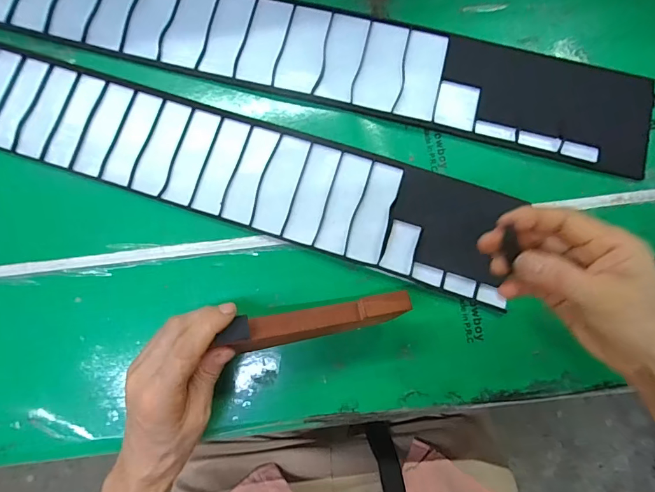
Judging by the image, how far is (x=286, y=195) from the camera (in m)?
0.356

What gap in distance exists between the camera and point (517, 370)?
352 mm

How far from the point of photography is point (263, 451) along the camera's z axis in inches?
16.86

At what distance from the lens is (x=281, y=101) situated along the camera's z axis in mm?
374

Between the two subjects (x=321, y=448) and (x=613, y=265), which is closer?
(x=613, y=265)

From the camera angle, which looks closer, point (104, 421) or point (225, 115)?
point (104, 421)

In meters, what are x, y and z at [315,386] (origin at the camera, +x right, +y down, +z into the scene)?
(-0.011, 0.114, 0.333)

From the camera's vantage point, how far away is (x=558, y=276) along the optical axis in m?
0.253

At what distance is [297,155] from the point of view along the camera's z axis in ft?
1.193

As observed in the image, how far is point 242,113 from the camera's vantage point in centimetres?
37.0

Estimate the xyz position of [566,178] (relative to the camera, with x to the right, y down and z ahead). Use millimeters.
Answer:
(207, -59, 379)

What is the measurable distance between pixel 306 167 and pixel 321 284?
0.104 metres

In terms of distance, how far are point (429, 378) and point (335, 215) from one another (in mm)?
155

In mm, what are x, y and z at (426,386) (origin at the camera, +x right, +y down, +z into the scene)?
(79, 114, 343)

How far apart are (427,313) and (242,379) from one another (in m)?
0.162

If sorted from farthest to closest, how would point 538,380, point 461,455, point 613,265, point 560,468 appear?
point 560,468
point 461,455
point 538,380
point 613,265

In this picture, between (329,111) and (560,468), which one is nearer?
(329,111)

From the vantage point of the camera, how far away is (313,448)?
437 mm

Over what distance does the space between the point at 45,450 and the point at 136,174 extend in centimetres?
23.4

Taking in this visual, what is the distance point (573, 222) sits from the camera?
0.849ft

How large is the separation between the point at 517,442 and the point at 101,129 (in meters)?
1.073

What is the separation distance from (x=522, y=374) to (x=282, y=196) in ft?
0.809

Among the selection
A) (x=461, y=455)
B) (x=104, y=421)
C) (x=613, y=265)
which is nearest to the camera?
(x=613, y=265)
